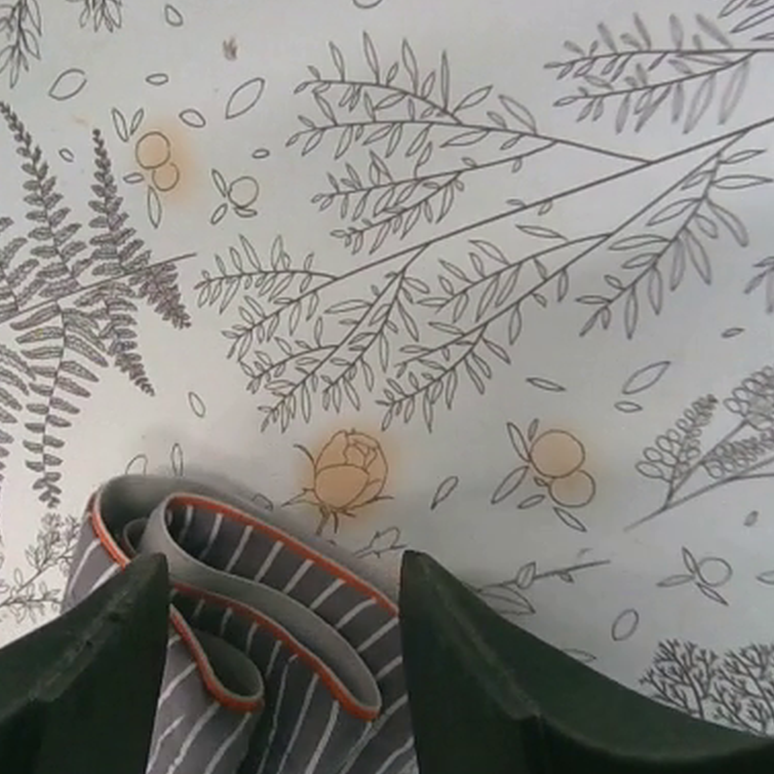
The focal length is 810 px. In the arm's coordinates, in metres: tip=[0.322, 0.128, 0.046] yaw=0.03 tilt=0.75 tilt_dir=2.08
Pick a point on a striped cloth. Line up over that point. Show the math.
Striped cloth: pixel (282, 731)
Where the gripper would land: (346, 523)
Error right in the picture: about -0.010 m
Error up in the picture: about -0.048 m
Picture right, in the arm's axes = (cos(yaw), sin(yaw)) = (cos(0.03), sin(0.03)) = (1.000, 0.030)
Picture up, in the arm's axes = (-sin(yaw), cos(yaw)) = (-0.030, 1.000)
Move = error right * picture right + error up * picture up = -0.010 * (1.000, 0.030) + (-0.048) * (-0.030, 1.000) = (-0.009, -0.048) m
Goal = tip + move = (0.322, 0.128) + (-0.009, -0.048) = (0.313, 0.080) m
Distance to move = sqrt((-0.009)^2 + (-0.048)^2) = 0.049 m
Lined up before the move (within 0.02 m)? 0.049 >= 0.02, so no
